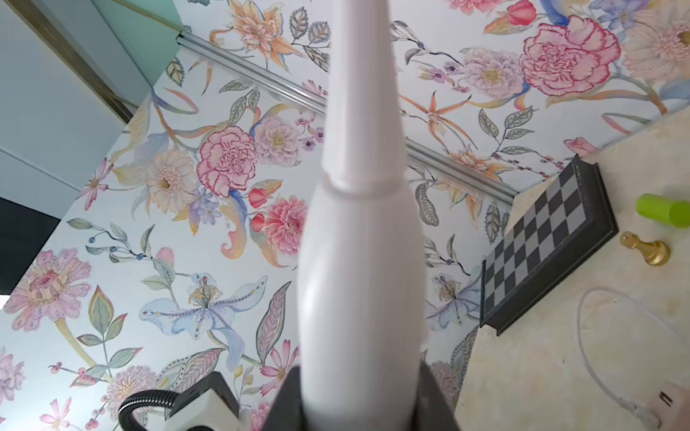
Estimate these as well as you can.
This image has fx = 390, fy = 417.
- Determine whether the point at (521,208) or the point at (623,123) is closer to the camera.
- the point at (623,123)
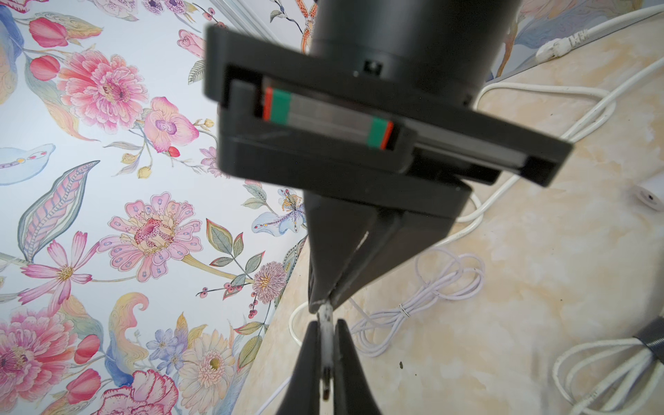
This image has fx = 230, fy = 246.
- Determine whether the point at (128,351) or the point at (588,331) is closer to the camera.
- the point at (588,331)
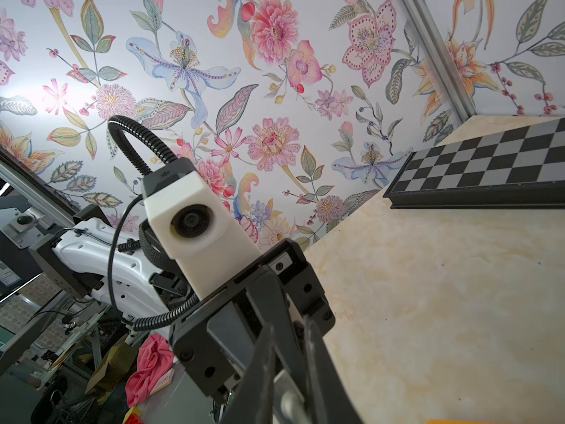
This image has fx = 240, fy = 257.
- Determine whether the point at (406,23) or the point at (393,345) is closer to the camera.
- the point at (393,345)
